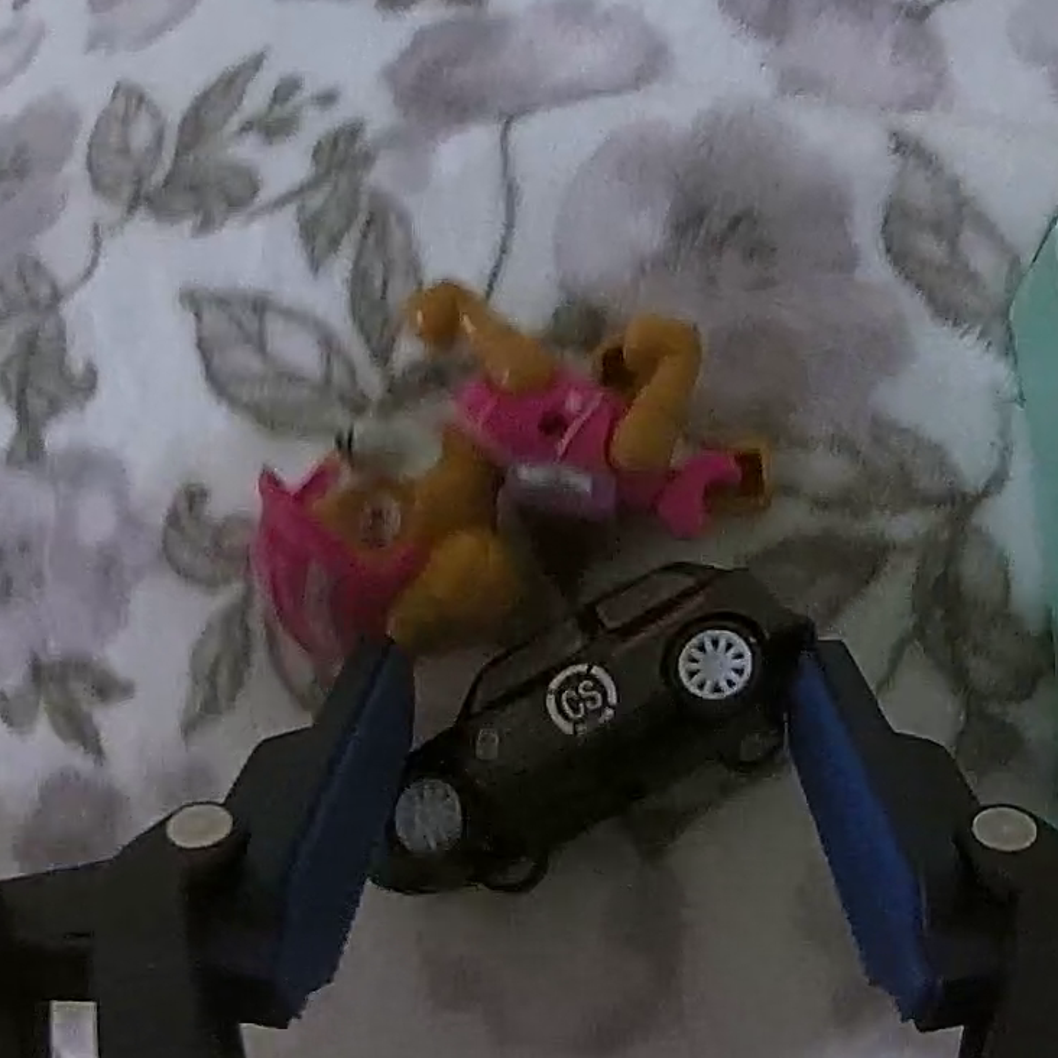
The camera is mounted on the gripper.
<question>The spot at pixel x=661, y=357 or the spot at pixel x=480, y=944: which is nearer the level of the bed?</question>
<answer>The spot at pixel x=480, y=944.</answer>
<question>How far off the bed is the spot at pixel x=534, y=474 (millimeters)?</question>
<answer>26 millimeters.</answer>
